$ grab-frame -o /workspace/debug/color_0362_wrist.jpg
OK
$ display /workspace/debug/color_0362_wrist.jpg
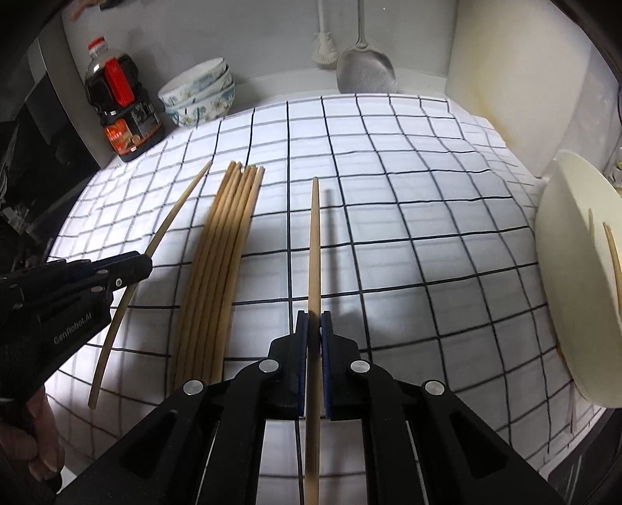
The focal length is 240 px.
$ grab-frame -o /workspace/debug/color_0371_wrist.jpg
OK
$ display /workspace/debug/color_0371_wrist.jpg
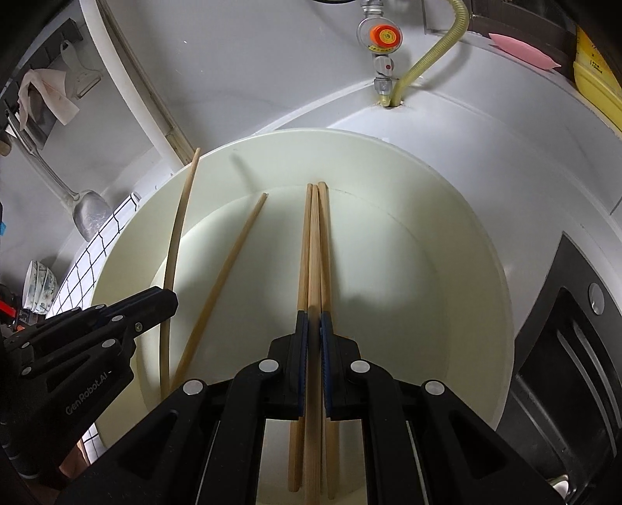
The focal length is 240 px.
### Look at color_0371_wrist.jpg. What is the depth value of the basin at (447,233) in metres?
0.127

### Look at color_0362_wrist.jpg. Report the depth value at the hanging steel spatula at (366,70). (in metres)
0.251

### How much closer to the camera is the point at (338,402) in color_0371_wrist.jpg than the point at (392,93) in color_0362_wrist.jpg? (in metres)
0.214

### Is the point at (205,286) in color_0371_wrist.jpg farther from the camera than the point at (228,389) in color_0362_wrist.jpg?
Yes.

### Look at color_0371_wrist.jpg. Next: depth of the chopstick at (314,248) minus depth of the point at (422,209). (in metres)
0.023

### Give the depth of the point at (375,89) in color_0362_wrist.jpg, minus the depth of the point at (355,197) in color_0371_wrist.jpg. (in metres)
0.081

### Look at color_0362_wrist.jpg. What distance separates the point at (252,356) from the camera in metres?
0.140

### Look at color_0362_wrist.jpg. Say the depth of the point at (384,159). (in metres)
0.223

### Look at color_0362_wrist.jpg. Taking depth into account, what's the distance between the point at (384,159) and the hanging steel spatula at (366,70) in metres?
0.171

